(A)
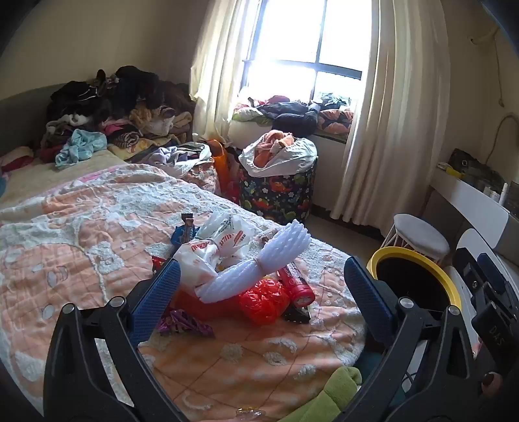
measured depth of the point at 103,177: 0.55 metres
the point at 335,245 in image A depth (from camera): 1.29 metres
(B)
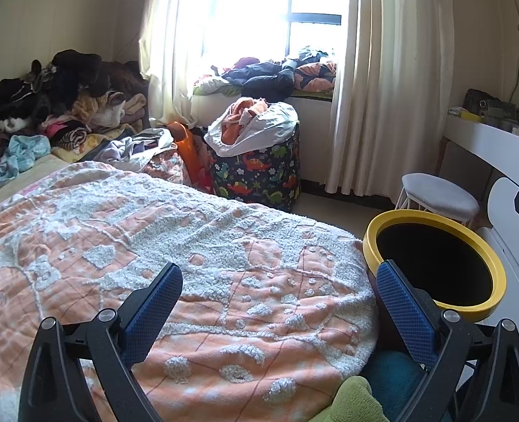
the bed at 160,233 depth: 0.35 metres
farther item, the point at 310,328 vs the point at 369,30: the point at 369,30
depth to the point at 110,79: 1.27 metres
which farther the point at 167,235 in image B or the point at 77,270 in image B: the point at 167,235 in image B
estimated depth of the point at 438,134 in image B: 1.02 metres
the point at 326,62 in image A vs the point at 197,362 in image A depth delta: 1.54 metres
